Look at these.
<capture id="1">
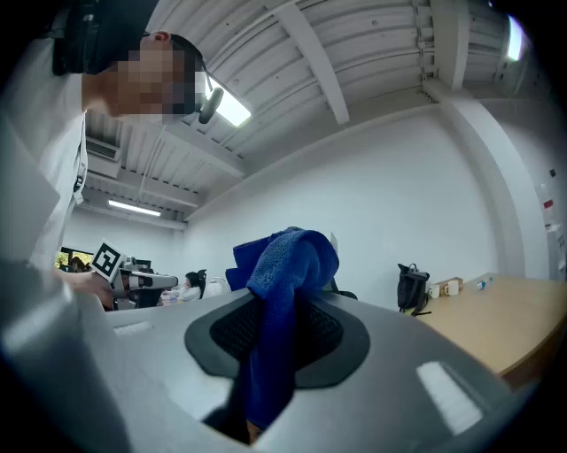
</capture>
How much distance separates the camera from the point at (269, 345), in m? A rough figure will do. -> 0.09
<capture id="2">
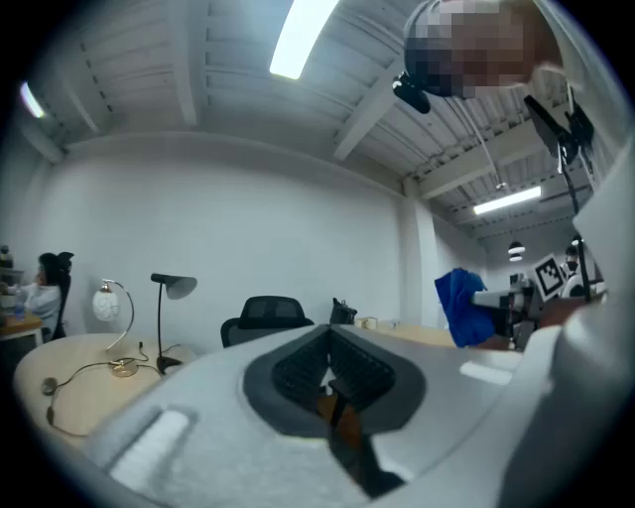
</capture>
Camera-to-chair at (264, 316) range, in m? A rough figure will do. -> 0.67
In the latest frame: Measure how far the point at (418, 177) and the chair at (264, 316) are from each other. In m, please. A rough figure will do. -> 2.94
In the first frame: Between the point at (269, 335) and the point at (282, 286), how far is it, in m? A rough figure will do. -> 0.04
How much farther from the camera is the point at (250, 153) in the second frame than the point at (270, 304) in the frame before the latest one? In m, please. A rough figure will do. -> 1.16
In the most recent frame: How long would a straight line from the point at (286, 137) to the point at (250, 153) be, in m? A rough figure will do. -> 0.42
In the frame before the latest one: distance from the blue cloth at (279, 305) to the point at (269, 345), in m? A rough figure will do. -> 0.04
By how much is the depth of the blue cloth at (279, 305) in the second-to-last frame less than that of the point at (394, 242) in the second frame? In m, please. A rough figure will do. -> 1.91
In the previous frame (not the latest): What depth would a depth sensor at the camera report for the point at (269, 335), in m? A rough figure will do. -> 0.09
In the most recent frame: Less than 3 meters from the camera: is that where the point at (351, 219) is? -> Yep
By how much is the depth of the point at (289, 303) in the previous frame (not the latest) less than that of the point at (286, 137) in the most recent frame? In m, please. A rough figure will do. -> 1.26
